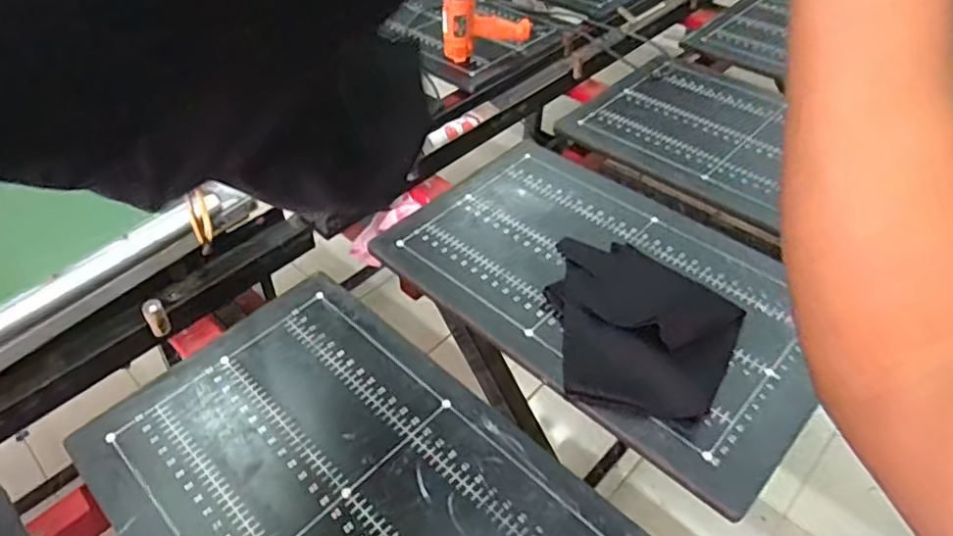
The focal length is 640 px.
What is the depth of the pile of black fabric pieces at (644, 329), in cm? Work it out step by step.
Edges: (543, 290), (736, 345)
Actual span ~ 26.5 cm
Span in the image = sqrt((736 - 543)**2 + (345 - 290)**2) = 201 px
Depth = focal length * actual span / span in the image = 640 * 26.5 / 201 = 84.4 cm
